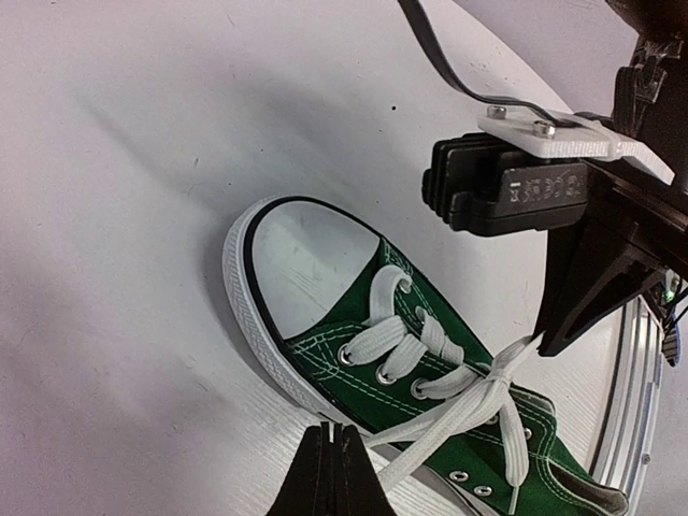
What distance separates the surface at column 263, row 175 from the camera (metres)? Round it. 0.21
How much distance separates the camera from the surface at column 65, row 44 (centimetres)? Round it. 19
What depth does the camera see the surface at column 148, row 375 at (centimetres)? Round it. 15
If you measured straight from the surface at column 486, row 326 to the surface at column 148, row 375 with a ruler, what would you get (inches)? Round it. 8
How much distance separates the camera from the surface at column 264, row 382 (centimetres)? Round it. 17
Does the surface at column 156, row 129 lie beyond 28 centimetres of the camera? Nope.
